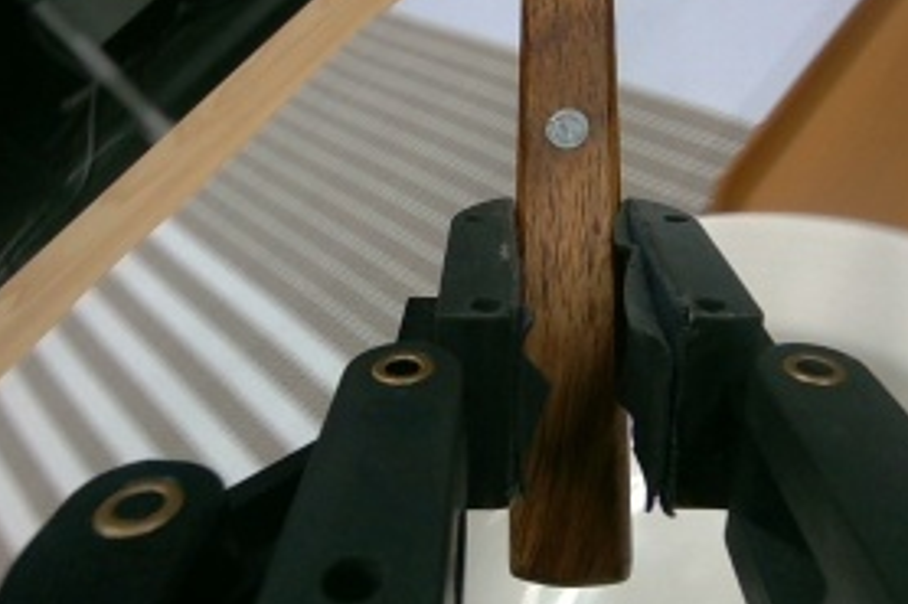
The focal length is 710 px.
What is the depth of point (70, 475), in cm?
26.1
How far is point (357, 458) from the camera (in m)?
0.06
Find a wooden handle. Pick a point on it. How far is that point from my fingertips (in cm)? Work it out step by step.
Where the fingertips would meet: pixel (554, 260), depth: about 10.8 cm
Wooden handle: pixel (573, 543), depth: about 9.1 cm
Ahead = object depth - fingertip depth = 9.1 - 10.8 = -1.7 cm
Right of the fingertips: about 0.2 cm
Down from the fingertips: about 3.7 cm
Distance = sqrt(ahead^2 + right^2 + down^2) = sqrt((-1.7)^2 + 0.2^2 + 3.7^2) = 4.1 cm
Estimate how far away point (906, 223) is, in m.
0.21
